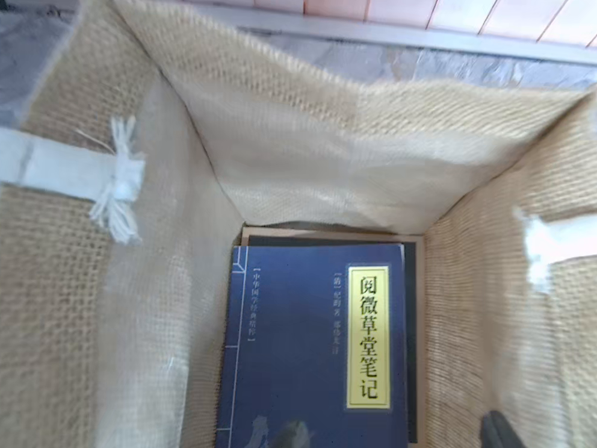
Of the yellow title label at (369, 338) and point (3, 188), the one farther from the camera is the yellow title label at (369, 338).
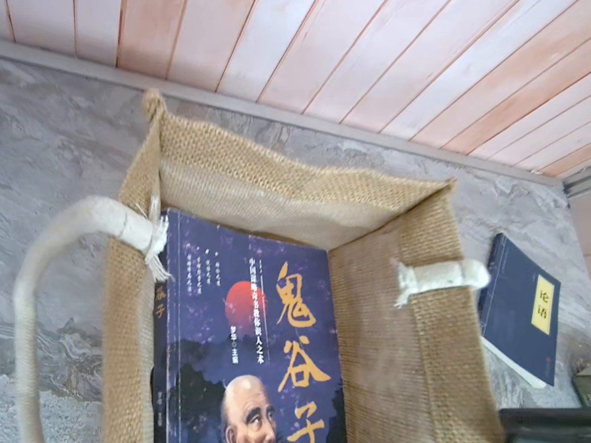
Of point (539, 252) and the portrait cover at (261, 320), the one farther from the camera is point (539, 252).
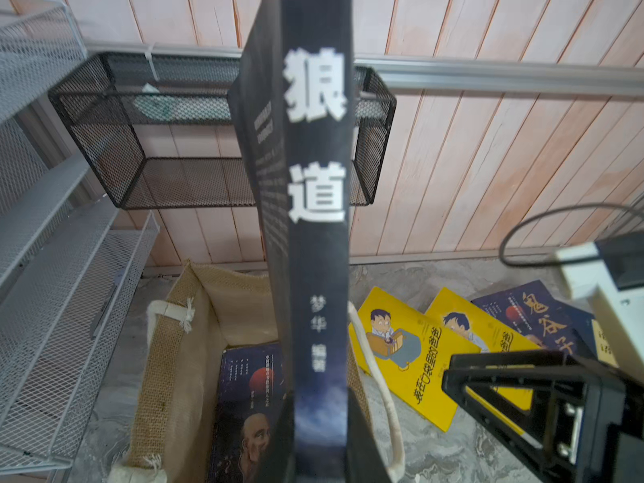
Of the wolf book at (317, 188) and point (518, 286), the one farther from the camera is point (518, 286).
